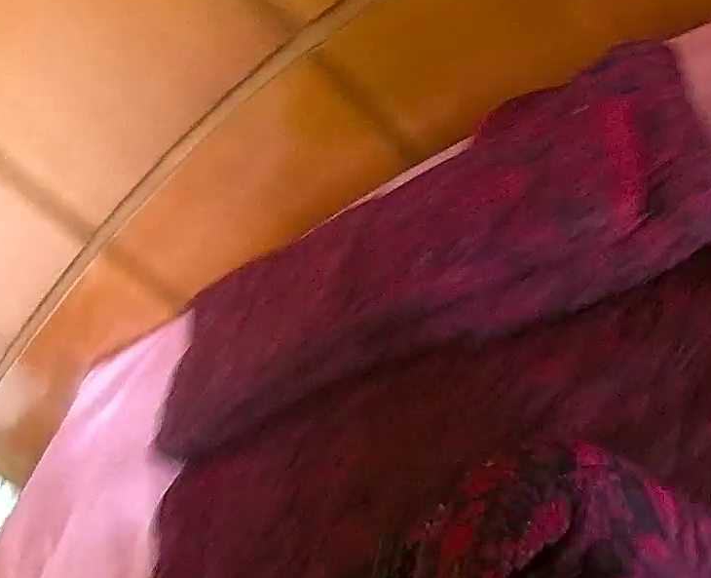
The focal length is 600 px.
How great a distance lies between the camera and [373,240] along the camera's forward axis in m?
0.328

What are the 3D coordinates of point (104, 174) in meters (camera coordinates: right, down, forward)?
(-0.294, -0.143, 0.657)

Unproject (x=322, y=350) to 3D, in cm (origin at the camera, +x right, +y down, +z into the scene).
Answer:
(-1.8, 3.3, 33.0)

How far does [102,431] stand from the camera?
26.72 inches

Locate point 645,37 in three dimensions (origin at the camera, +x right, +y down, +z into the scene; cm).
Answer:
(24.9, -24.3, 47.1)

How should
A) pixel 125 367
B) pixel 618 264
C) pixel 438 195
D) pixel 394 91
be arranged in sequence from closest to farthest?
pixel 618 264 < pixel 438 195 < pixel 394 91 < pixel 125 367

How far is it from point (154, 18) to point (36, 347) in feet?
1.944

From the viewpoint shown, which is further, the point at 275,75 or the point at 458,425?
the point at 275,75

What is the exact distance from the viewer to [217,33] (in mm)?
538

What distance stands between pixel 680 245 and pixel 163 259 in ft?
2.088

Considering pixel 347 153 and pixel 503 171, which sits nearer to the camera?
pixel 503 171

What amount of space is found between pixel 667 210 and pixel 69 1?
1.888 ft

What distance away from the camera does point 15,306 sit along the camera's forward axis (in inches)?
32.50

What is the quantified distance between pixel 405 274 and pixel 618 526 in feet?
0.675

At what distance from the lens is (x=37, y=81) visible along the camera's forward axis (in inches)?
22.56

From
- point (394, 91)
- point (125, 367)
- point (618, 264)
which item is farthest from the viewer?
point (125, 367)

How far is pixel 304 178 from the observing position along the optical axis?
0.635 m

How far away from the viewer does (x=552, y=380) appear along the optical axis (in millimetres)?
227

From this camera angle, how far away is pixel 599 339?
0.224m

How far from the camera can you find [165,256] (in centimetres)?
72.7

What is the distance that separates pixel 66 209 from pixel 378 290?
55.2cm

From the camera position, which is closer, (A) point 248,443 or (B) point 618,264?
(B) point 618,264

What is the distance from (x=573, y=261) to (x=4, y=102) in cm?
64.7
